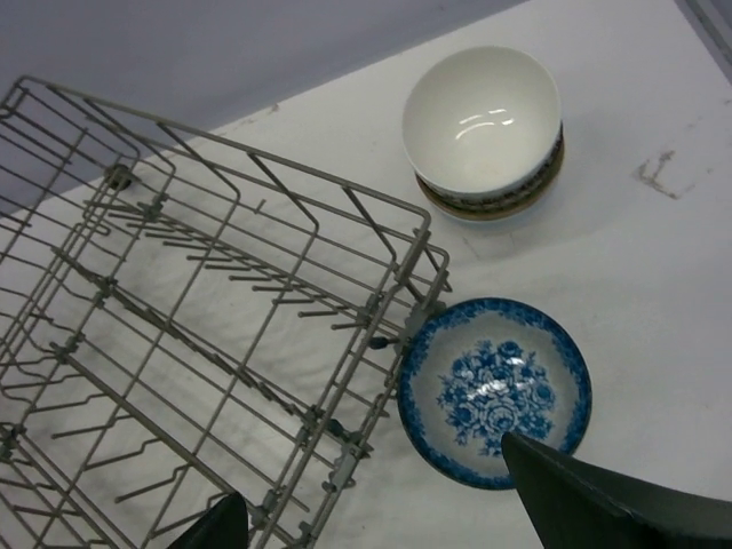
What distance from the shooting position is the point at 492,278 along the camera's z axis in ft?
1.199

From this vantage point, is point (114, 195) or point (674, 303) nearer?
point (674, 303)

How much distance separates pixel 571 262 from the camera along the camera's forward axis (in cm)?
35.5

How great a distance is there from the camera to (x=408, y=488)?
352 mm

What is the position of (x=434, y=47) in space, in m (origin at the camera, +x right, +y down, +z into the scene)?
(0.058, -0.233, 0.444)

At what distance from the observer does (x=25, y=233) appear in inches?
18.83

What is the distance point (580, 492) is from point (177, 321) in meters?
0.423

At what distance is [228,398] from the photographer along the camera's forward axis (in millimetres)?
406

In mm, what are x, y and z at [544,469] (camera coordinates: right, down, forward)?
(38, 42, 100)

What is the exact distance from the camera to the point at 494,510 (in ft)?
1.093

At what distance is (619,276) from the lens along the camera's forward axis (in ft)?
1.137

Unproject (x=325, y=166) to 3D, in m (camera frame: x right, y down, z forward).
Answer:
(-0.049, -0.113, 0.441)

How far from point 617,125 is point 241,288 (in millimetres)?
365

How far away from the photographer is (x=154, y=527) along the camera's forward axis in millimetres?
388

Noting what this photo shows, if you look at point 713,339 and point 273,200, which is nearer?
point 713,339

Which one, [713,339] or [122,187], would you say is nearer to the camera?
[713,339]

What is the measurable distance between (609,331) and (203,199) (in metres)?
0.398

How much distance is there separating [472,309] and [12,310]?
1.635ft

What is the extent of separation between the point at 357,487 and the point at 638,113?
15.30 inches

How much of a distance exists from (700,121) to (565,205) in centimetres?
12.9

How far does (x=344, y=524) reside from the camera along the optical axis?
0.357 m
